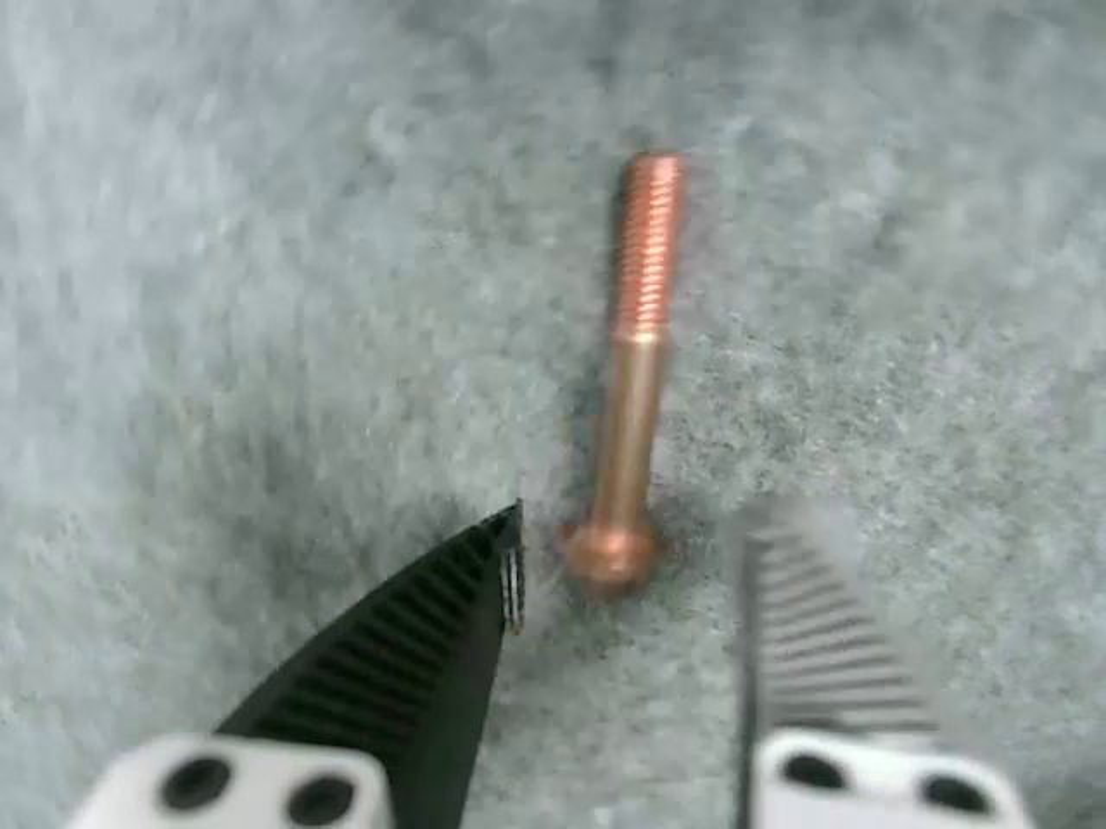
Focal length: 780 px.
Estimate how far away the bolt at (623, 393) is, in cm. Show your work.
Physical size ≈ 7.6 cm
Edges: (608, 590), (642, 154)
Size in the image = √((642 − 608)² + (590 − 154)²) = 437 px
Depth = focal length × physical size ÷ size in the image = 780 × 7.6 ÷ 437 = 13.6 cm
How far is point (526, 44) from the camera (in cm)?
12.2
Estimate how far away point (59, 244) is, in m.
0.152
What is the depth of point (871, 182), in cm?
12.1
